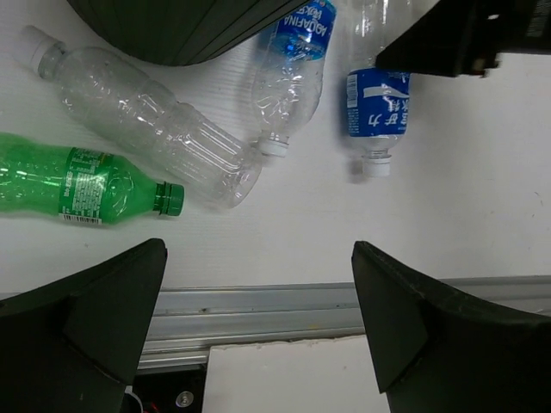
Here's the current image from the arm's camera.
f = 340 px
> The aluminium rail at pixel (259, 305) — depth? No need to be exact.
40 cm
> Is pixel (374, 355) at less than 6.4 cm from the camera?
no
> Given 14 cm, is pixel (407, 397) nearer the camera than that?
yes
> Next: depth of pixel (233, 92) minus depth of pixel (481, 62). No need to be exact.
6 cm
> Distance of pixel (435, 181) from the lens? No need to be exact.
46 cm
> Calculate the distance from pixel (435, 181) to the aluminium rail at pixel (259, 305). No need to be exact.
29 cm
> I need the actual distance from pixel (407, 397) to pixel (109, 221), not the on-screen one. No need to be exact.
26 cm
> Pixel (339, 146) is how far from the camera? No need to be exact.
40 cm
